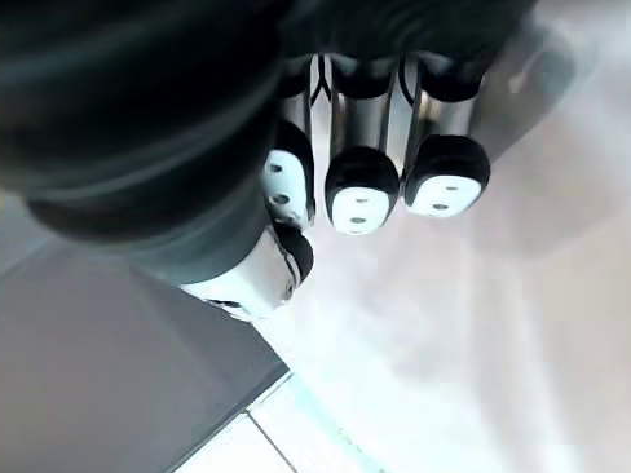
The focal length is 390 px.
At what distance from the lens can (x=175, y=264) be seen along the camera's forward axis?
7.6 centimetres

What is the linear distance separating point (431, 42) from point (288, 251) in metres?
0.065

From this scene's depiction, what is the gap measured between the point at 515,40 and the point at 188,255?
102 mm

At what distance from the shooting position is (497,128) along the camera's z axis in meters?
0.125

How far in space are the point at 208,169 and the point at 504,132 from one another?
0.333 feet

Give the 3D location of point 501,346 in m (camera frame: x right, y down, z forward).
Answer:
(0.083, 0.049, 0.168)

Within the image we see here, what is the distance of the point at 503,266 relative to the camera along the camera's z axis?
152 millimetres

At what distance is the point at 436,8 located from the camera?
2.81 inches

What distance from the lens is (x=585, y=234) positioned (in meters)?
0.123

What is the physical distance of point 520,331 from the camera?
158 mm

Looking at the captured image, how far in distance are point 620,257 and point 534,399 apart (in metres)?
0.081

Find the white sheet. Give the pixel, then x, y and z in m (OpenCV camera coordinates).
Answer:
[595, 337], at (0.101, 0.037, 0.135)

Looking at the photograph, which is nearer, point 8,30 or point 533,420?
point 8,30

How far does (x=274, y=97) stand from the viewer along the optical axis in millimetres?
72

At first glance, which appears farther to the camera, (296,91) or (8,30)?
(296,91)

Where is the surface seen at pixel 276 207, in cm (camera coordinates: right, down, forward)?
(-1.1, -0.8, 11.3)

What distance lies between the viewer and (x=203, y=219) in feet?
0.215

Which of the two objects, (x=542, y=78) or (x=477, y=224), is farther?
(x=477, y=224)
